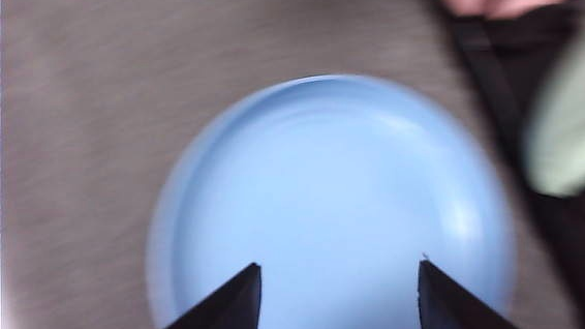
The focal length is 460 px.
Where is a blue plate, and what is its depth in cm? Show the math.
Position in the image: (334, 182)
Opposite edges: (149, 245), (512, 245)
Size in pixels = 512 - 149 = 363 px
Real size: about 23.0 cm
Depth = focal length * real size / size in pixels = 460 * 23.0 / 363 = 29.1 cm
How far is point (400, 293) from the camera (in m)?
0.28
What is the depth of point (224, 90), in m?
0.28
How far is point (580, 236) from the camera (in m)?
0.33
